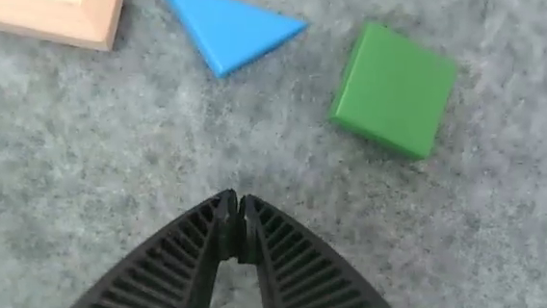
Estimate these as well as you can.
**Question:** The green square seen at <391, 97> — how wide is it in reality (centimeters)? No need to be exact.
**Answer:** 4

